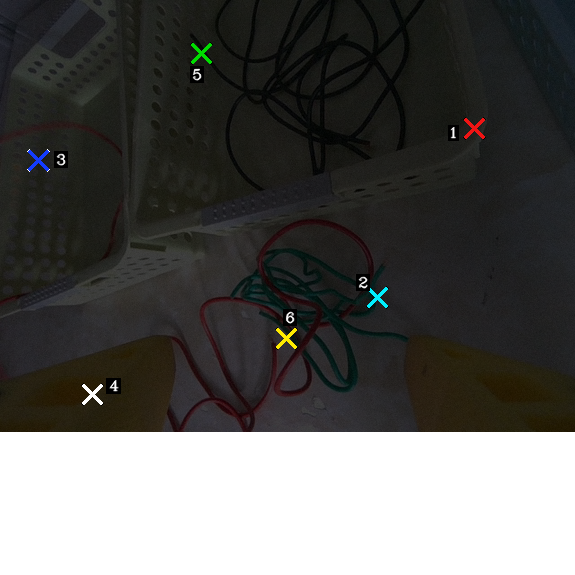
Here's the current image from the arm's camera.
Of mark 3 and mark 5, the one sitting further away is mark 3.
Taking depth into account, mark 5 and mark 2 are 25.8 cm apart.
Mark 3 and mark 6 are 35.7 cm apart.
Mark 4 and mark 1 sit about 13.9 cm from each other.
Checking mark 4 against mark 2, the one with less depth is mark 4.
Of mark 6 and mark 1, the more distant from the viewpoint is mark 6.
